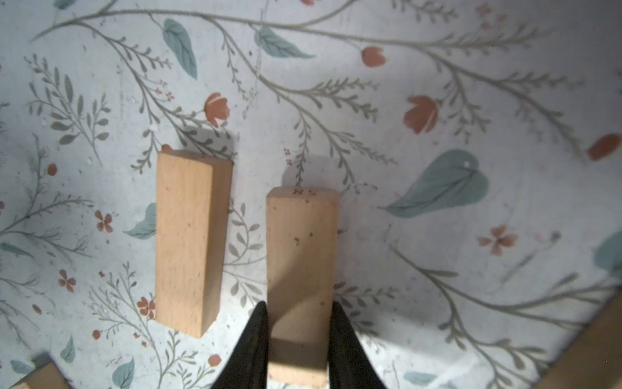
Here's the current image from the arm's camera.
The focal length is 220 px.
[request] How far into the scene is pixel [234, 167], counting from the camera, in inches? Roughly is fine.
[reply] 4in
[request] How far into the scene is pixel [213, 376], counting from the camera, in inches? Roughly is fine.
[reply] 5in
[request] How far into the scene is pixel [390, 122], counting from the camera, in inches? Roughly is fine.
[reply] 3in
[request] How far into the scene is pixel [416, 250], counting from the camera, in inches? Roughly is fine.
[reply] 3in
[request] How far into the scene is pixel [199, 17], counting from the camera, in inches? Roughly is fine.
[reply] 3in
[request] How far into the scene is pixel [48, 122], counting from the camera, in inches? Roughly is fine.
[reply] 4in
